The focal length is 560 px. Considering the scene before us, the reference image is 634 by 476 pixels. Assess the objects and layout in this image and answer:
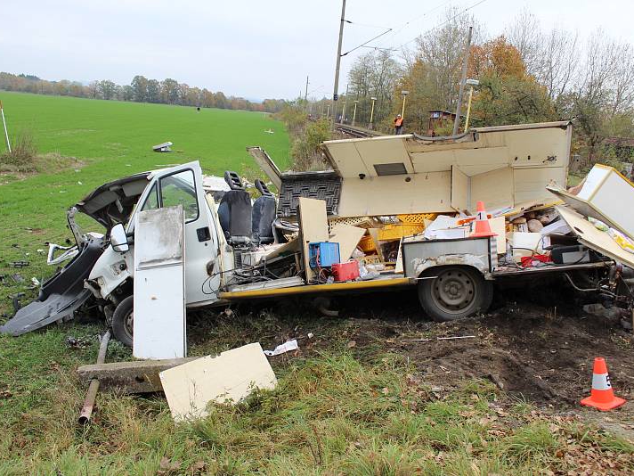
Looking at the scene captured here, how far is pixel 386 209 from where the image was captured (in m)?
8.17

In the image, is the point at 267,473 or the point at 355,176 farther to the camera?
the point at 355,176

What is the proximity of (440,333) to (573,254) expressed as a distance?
1.63 m

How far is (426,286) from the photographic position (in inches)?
249

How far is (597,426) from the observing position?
386 centimetres

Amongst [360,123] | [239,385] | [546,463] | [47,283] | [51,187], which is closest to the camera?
[546,463]

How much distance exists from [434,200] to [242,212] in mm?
2742

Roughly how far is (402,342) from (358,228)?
6.86ft

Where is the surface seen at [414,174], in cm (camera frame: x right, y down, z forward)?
(140, -91, 808)

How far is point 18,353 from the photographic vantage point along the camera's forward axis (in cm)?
614

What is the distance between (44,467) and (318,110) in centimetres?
6616

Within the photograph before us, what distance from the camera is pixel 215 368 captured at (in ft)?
16.6

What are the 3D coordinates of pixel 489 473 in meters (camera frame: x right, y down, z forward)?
(0.99, 1.35, 3.25)

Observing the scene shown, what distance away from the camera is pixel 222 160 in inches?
1246

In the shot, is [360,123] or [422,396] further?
[360,123]

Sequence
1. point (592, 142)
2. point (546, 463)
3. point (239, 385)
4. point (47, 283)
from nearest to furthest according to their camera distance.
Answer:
1. point (546, 463)
2. point (239, 385)
3. point (47, 283)
4. point (592, 142)

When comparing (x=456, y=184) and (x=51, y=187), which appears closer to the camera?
(x=456, y=184)

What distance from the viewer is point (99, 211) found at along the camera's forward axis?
24.4ft

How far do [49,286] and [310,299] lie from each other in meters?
3.47

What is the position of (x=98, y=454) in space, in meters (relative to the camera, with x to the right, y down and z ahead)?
(-1.60, 1.58, 4.07)

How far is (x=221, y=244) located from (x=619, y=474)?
4.72 m

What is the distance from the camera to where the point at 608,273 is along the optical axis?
6101 mm

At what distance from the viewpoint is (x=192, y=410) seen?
4.73 metres
